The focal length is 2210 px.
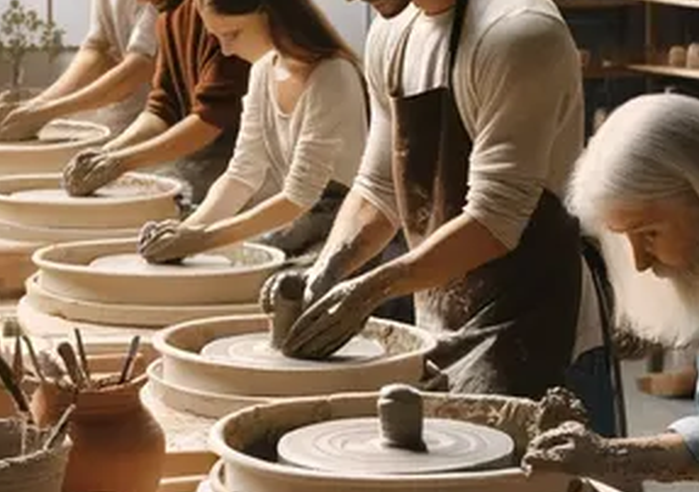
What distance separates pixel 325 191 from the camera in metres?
5.19

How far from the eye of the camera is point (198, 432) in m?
3.49

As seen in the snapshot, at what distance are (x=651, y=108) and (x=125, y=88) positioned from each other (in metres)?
4.13

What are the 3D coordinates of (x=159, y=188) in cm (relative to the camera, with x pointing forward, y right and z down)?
(542, -47, -14)

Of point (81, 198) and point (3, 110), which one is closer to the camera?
point (81, 198)

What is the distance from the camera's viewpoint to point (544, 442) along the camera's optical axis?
291 cm

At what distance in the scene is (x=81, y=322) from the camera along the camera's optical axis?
14.1ft

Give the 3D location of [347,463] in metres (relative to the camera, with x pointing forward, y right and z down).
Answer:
(2.94, 0.00, 0.29)

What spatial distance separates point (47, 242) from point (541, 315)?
147 cm

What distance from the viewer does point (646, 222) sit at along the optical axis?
286 cm

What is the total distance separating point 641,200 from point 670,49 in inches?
272

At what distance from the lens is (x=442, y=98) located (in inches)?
162

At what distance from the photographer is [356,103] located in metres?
4.97

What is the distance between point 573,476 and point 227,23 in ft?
7.13

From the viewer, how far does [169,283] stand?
4296mm

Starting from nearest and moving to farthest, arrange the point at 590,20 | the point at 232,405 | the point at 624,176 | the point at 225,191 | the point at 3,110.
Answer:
the point at 624,176
the point at 232,405
the point at 225,191
the point at 3,110
the point at 590,20

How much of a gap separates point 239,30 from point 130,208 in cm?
55

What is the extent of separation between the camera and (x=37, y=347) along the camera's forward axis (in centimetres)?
407

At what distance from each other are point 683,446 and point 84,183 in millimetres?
2472

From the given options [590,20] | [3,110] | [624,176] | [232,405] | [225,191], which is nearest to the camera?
[624,176]

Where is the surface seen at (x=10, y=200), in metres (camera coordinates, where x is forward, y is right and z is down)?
(5.13, -0.79, -0.10)

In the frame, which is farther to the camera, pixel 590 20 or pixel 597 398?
pixel 590 20
